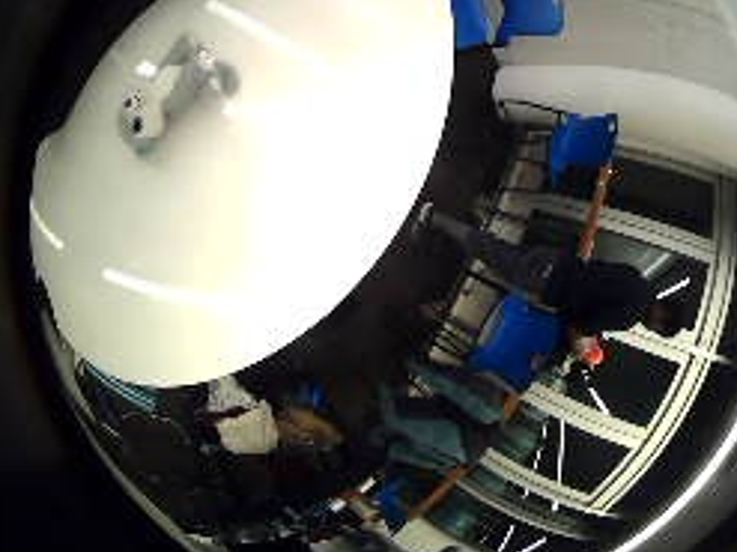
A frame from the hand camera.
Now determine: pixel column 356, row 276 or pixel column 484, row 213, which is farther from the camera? pixel column 484, row 213
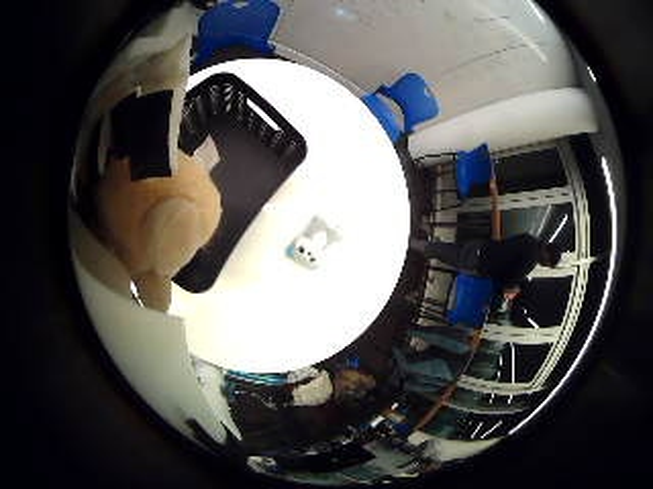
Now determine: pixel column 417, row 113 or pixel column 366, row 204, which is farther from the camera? pixel column 417, row 113
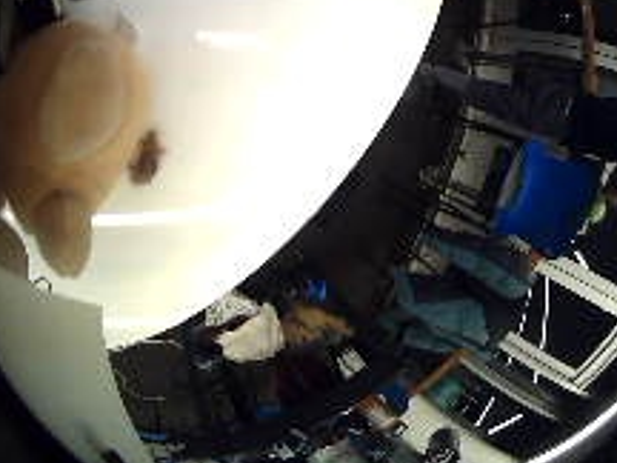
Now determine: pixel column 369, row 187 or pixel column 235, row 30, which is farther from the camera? pixel column 369, row 187
